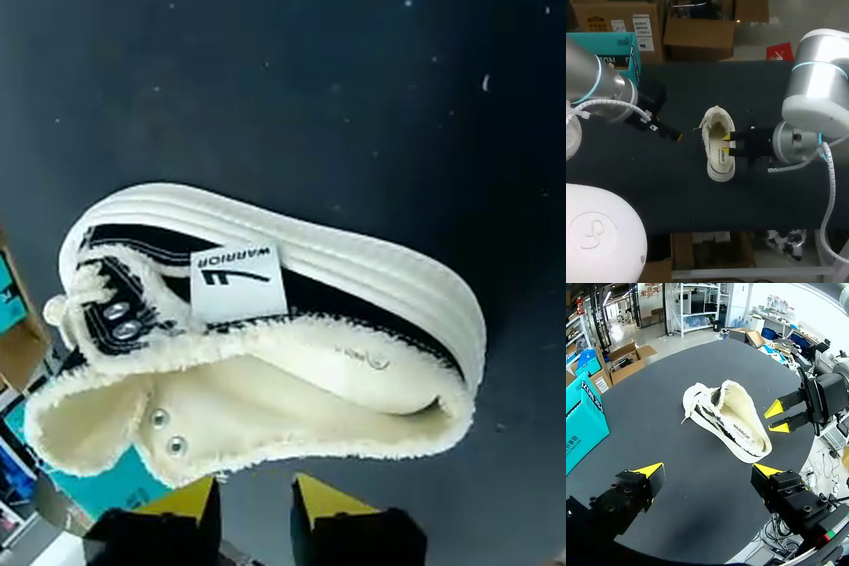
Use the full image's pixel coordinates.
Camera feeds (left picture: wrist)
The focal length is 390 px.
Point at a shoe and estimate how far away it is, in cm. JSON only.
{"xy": [261, 337], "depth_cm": 12.7}
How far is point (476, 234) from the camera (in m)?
0.125
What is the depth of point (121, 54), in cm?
16.6
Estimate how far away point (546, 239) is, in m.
0.107
